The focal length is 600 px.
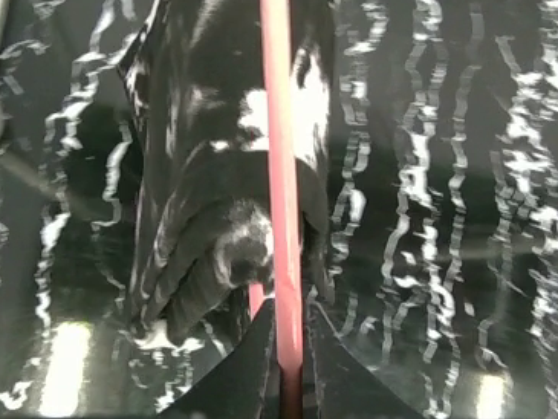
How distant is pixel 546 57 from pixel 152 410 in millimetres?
570

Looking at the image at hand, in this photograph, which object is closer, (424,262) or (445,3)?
(424,262)

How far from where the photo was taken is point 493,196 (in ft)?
1.725

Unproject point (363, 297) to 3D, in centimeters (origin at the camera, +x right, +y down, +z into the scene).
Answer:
(7.0, 7.3, 49.2)

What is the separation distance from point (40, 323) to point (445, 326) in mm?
325

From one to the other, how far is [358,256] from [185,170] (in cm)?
32.4

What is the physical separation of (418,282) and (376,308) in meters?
0.043

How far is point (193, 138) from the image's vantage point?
0.194 m

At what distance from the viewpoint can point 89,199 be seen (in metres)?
0.470

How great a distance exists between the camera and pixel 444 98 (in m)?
0.533

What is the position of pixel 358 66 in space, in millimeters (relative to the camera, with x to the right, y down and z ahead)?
(70, -125, 524)

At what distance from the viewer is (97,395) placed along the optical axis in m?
0.083

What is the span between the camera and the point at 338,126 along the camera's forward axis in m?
0.513

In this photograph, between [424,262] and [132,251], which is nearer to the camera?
[132,251]

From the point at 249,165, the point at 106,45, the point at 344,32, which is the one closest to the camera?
the point at 249,165

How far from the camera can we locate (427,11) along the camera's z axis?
0.543m

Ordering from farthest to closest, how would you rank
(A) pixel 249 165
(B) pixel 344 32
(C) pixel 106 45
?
1. (B) pixel 344 32
2. (C) pixel 106 45
3. (A) pixel 249 165

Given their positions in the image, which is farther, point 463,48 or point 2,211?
point 463,48

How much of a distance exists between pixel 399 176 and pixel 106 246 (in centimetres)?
25.0

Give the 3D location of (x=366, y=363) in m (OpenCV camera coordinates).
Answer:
(0.072, 0.127, 0.485)

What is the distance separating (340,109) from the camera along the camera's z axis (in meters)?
0.516

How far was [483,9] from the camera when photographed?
55.4 cm

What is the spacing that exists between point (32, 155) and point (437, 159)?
334 mm
